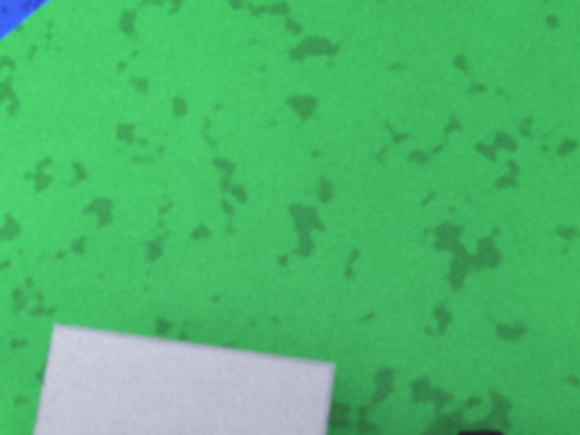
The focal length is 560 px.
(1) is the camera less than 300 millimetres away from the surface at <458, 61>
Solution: Yes.
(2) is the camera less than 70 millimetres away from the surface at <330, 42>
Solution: No.
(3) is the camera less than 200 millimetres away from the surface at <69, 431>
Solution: Yes.
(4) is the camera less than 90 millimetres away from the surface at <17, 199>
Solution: No.
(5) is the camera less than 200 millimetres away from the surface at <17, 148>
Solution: Yes.
